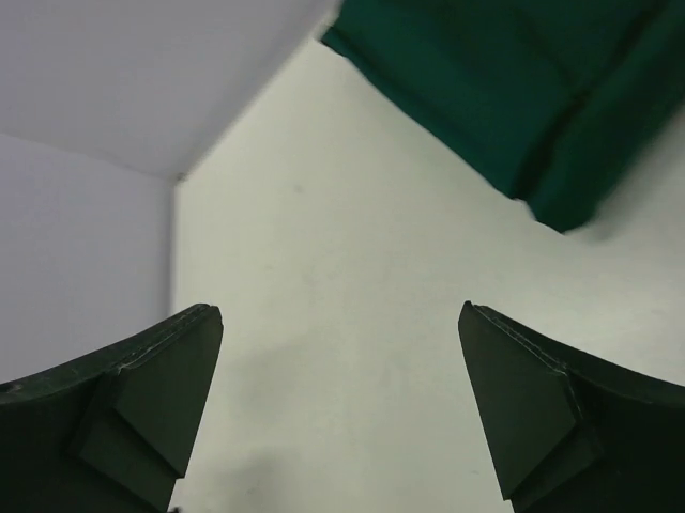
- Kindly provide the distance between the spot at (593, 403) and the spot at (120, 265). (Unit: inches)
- Straight line: 38.7 inches.
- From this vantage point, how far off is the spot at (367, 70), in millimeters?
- 462 millimeters or so.
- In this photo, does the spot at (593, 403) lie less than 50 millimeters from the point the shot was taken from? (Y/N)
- N
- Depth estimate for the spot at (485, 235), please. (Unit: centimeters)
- 38.4 centimeters, roughly.
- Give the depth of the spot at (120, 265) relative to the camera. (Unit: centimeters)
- Roughly 90.7 centimeters from the viewpoint.
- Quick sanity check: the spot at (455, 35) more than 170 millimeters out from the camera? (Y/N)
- Y
